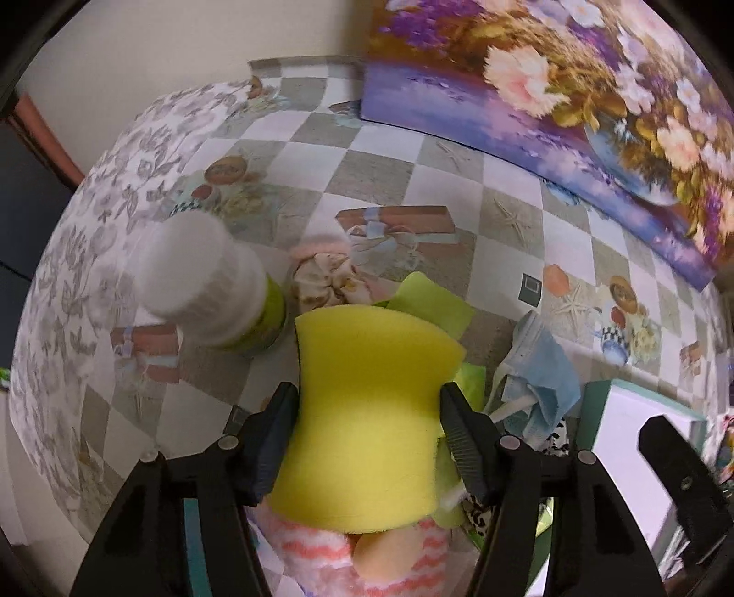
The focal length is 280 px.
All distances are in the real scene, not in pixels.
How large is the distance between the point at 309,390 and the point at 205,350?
13.0 cm

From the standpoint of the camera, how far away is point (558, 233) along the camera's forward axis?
8.39 inches

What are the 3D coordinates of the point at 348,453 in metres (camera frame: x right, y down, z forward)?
(-0.006, 0.052, 0.096)

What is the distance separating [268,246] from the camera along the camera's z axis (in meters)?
0.21

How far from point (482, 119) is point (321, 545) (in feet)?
1.16

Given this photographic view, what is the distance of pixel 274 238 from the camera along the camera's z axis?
209mm

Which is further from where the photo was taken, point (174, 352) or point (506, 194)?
point (506, 194)

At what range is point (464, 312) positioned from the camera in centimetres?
16.0

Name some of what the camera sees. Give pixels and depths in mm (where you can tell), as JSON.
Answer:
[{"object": "worktop", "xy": [413, 184], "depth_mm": 224}, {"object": "pink zigzag cloth", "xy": [312, 556]}, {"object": "lime-green cloth", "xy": [427, 299], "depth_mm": 151}, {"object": "flowery scrunchie", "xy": [326, 280], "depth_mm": 174}, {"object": "yellow sponge", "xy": [367, 413], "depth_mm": 100}, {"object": "white-capped bottle", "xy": [202, 285], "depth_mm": 92}]

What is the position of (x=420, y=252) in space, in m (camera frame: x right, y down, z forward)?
(0.041, -0.047, 0.205)

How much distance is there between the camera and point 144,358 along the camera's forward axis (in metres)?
0.18

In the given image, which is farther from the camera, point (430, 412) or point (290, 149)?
point (290, 149)

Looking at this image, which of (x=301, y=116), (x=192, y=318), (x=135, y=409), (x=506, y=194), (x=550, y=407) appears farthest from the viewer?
(x=301, y=116)

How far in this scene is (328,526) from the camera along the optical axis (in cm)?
8.6

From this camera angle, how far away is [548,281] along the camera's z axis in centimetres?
20.0

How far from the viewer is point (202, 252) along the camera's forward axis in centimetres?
9.5

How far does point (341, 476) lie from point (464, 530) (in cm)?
13.5

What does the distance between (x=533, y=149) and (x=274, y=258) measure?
27.0 cm
